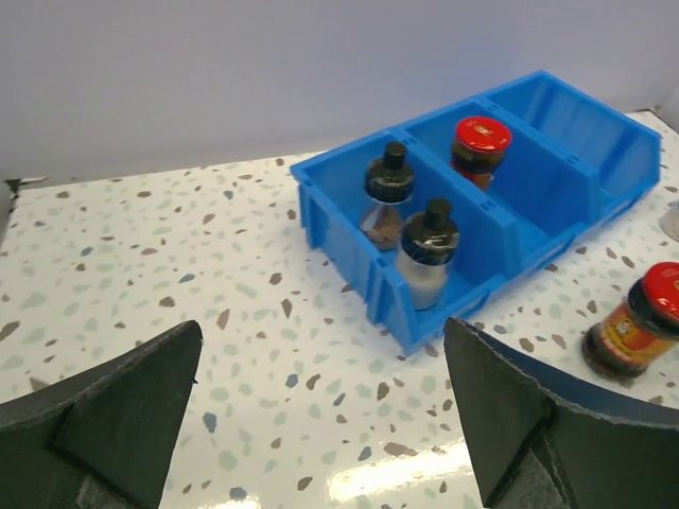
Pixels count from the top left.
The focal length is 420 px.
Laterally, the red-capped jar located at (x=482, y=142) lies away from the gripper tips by 16.8 cm right.
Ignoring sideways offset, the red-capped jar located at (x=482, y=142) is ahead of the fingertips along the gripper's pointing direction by 33.6 cm.
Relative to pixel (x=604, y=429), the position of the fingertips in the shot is higher.
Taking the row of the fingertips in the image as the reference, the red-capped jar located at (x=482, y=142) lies above it.
